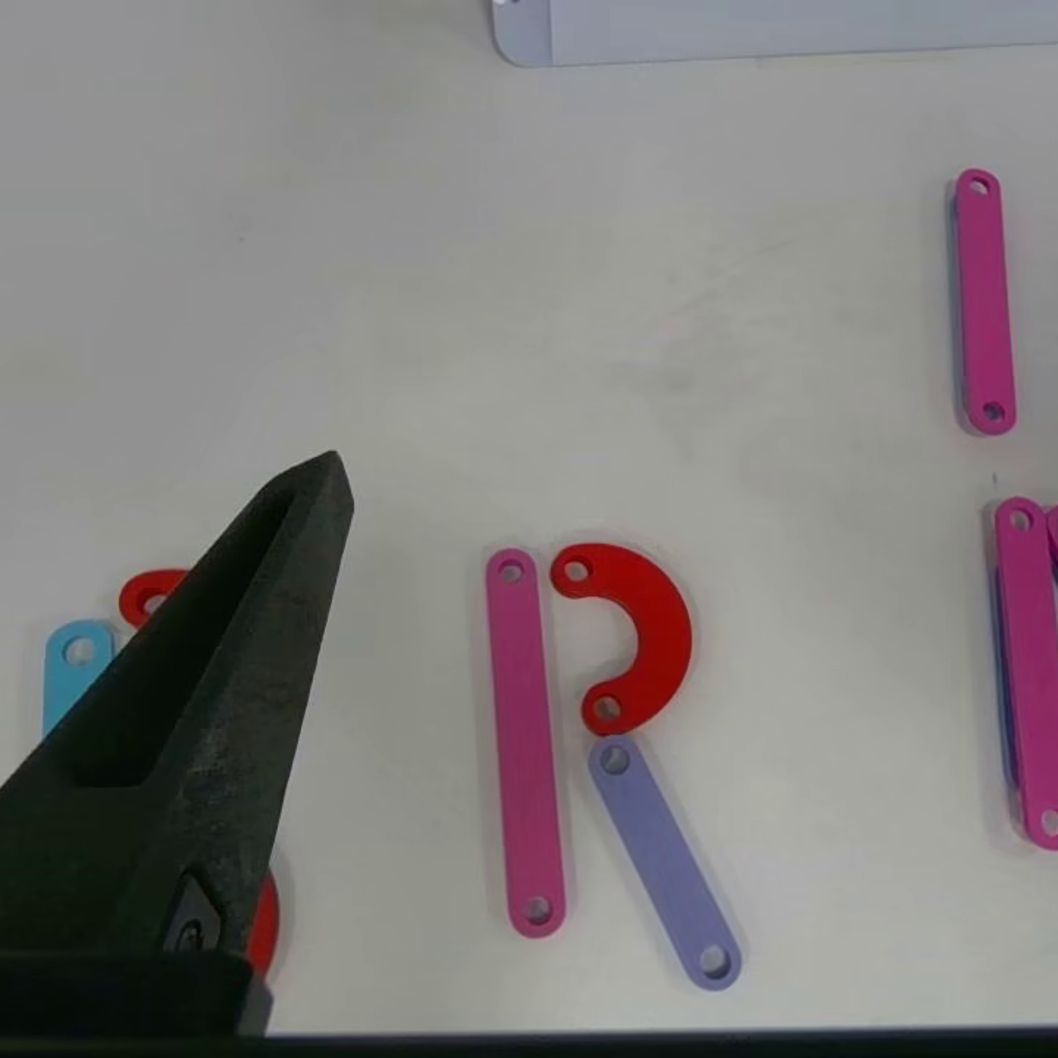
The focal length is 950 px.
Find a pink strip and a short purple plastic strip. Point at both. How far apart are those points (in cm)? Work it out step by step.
Pink strip: at (516, 644), depth ~ 32.9 cm
Short purple plastic strip: at (620, 773), depth ~ 32.0 cm
Gap in the image plane ~ 5.6 cm
Depth gap = 32.9 - 32.0 = 0.9 cm
Distance = sqrt(gap in the image plane**2 + depth gap**2) = sqrt(5.6**2 + 0.9**2) = 5.7 cm
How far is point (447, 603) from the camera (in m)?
0.34
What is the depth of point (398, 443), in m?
0.36
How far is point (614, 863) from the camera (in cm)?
31.3
